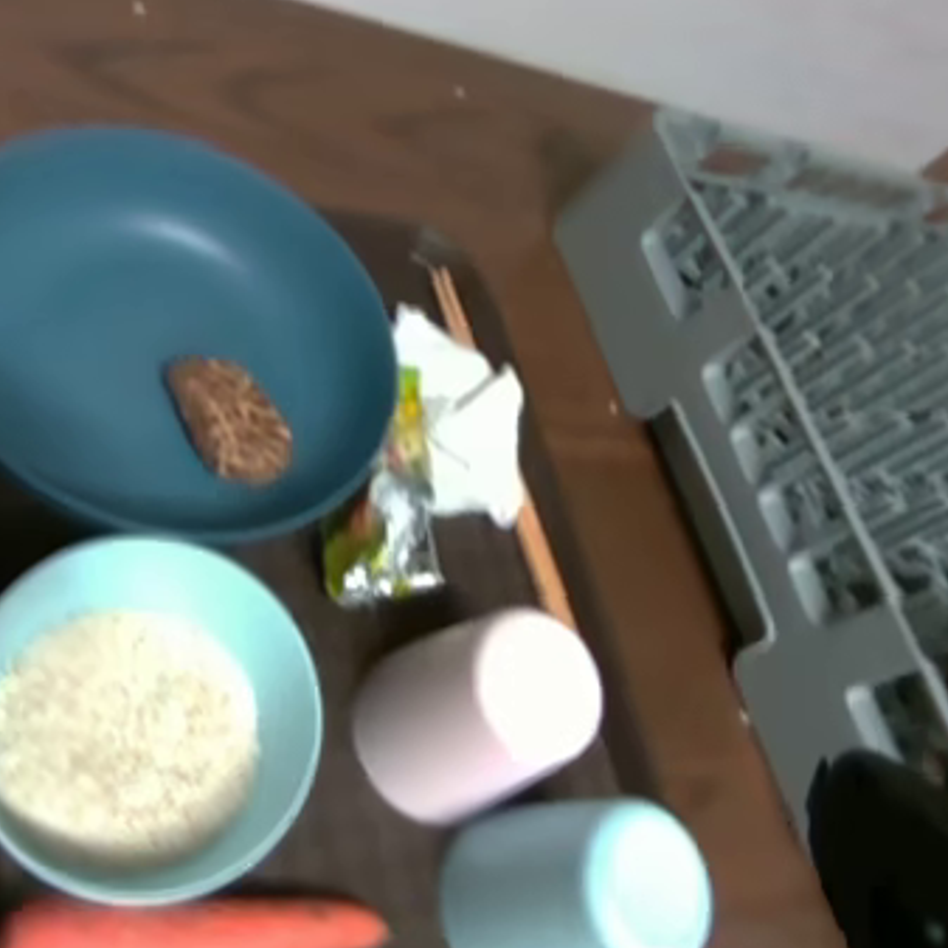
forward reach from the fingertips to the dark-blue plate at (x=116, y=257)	35 cm
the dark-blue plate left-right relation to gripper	left
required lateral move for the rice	left
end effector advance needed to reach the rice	18 cm
